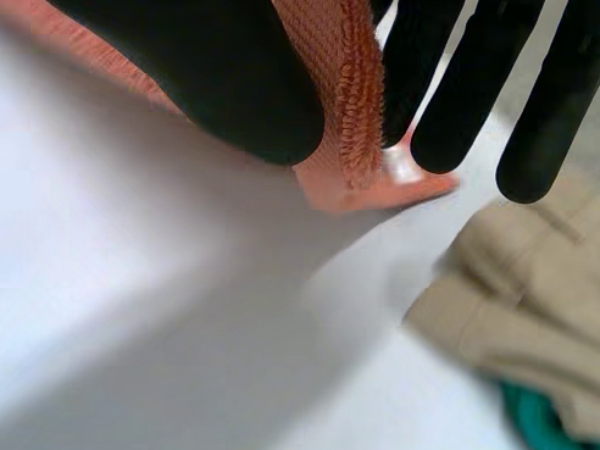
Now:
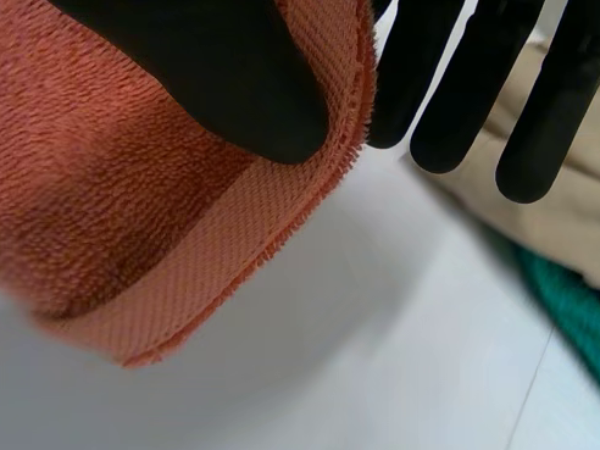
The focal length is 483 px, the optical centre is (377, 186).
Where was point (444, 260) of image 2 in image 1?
[437, 407]
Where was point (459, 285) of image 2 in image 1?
[450, 433]
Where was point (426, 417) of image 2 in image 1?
out of view
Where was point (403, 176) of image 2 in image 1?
[400, 324]
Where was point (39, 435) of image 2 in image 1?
out of view
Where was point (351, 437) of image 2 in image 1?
out of view
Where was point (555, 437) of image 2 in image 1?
out of view
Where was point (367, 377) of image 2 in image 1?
out of view
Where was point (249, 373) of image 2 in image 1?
out of view
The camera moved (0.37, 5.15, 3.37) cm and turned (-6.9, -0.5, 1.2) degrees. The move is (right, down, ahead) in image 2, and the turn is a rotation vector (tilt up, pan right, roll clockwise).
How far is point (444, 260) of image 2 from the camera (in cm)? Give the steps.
In image 1: (437, 407)
Lens distortion: small
With the camera's turn undone = (437, 407) rotated by (6.9, 0.5, -1.2) degrees = (442, 339)
Shift in y = 339 - 260 = 79 px
Pixels from centre = 339 - 186 = 153 px
Depth = (focal length * move down - pixels from centre * move ahead) / shift = (483 * 5.15 - 153 * 3.37) / 79 = (2487.45 - 515.61) / 79 = 1971.84 / 79 = 25.0 cm
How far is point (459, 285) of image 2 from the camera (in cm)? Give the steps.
In image 1: (450, 433)
Lens distortion: small
With the camera's turn undone = (450, 433) rotated by (6.9, 0.5, -1.2) degrees = (455, 362)
Shift in y = 362 - 285 = 77 px
Pixels from centre = 362 - 186 = 176 px
Depth = (focal length * move down - pixels from centre * move ahead) / shift = (483 * 5.15 - 176 * 3.37) / 77 = (2487.45 - 593.12) / 77 = 1894.33 / 77 = 24.6 cm
